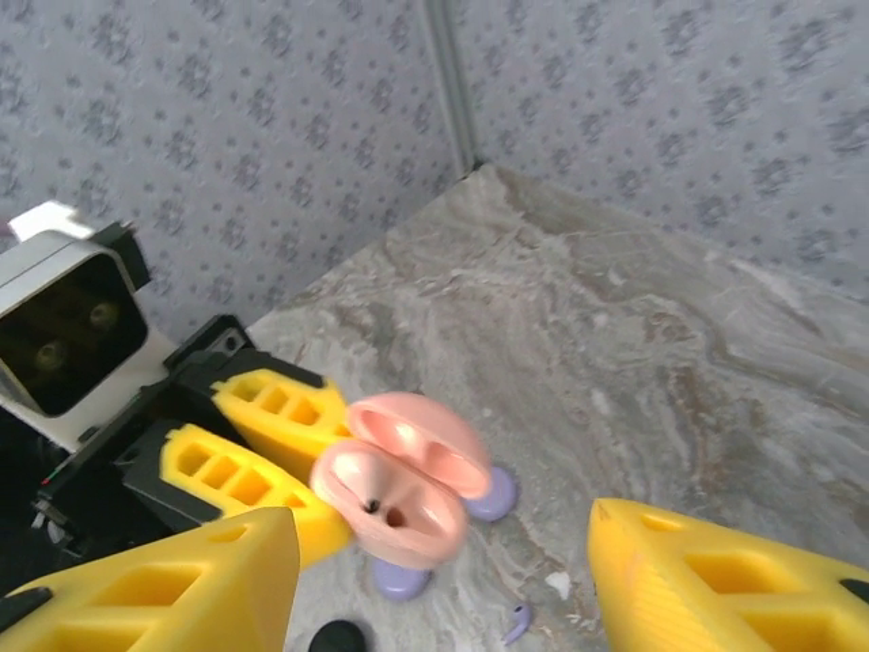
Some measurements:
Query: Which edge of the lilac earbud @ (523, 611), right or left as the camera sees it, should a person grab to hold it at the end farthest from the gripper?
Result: Right.
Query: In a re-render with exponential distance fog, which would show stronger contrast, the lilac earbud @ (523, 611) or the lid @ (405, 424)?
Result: The lid.
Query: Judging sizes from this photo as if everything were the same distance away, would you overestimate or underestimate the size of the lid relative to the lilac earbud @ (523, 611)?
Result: Overestimate.
